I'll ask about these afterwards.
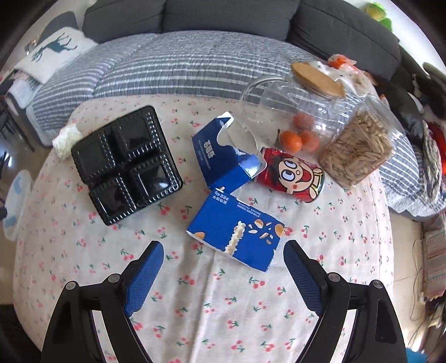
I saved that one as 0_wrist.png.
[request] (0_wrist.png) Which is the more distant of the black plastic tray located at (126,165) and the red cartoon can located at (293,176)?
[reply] red cartoon can
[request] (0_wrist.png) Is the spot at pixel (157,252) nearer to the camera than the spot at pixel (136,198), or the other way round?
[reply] spot at pixel (157,252)
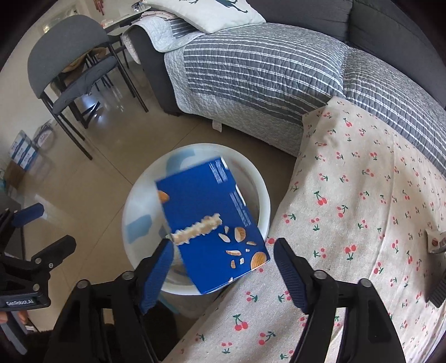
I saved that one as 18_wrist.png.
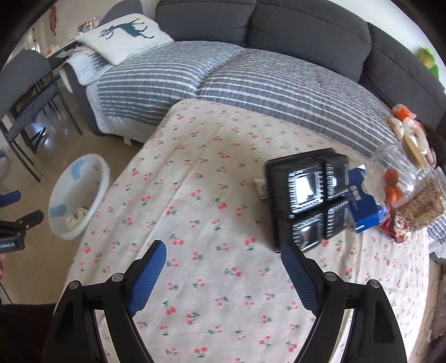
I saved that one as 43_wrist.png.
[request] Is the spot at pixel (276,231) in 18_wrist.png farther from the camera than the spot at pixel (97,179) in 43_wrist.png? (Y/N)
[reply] N.
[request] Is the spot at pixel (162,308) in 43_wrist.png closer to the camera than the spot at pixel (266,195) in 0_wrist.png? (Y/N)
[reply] Y.
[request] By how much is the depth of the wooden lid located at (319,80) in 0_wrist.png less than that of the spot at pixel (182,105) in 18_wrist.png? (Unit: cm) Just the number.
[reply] 42.6
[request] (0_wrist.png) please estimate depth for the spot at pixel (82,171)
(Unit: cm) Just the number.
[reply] 13.4
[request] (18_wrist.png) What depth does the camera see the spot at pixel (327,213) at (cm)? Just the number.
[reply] 15.8
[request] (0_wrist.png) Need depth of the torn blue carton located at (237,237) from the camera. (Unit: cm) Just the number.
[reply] 17.1
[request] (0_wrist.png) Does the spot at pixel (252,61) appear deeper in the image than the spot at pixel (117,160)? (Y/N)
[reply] Y.
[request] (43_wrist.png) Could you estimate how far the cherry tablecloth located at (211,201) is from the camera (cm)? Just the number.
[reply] 23.6
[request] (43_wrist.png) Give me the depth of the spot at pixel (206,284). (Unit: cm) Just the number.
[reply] 18.2
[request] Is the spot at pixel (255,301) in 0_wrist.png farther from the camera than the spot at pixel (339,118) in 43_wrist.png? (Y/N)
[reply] N.
